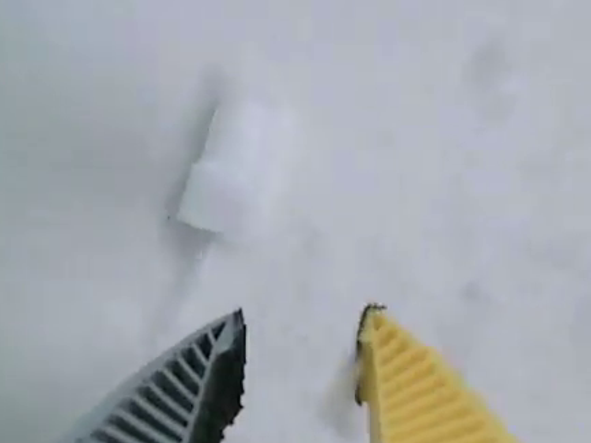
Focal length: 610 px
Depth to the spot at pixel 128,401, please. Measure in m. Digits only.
0.101
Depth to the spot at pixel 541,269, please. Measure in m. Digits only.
0.187
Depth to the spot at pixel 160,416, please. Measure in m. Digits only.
0.098
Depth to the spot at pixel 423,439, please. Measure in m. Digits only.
0.096
